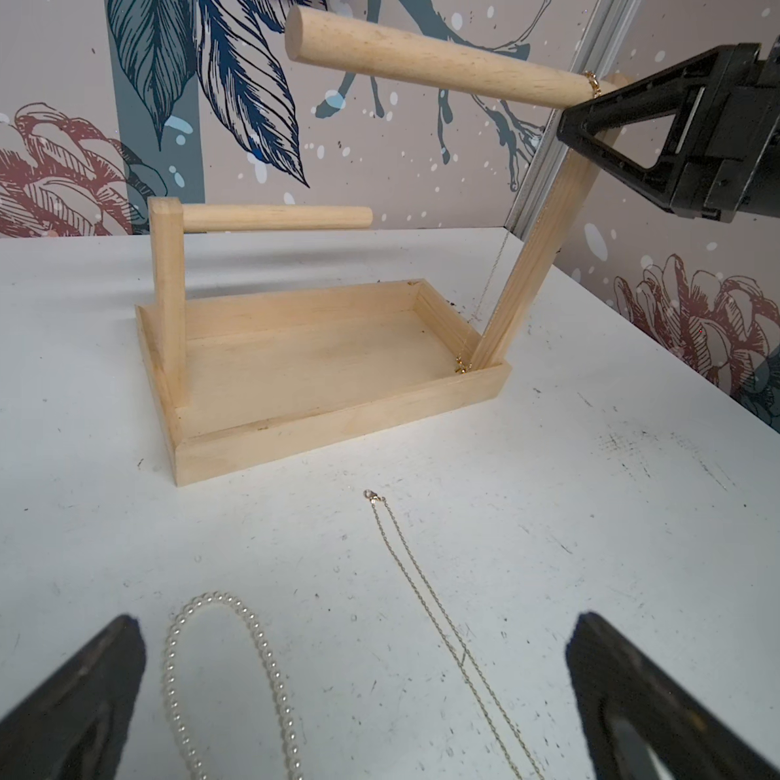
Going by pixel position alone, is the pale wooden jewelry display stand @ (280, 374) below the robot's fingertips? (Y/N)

N

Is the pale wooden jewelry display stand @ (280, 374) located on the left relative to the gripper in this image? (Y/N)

Y

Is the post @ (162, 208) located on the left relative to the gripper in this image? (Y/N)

Y

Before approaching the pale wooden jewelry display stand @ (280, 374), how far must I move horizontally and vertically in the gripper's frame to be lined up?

left: 6.5 cm, then down: 8.2 cm

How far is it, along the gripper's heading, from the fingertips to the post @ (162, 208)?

19.6 cm

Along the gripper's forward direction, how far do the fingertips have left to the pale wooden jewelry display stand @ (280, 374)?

29.0 cm

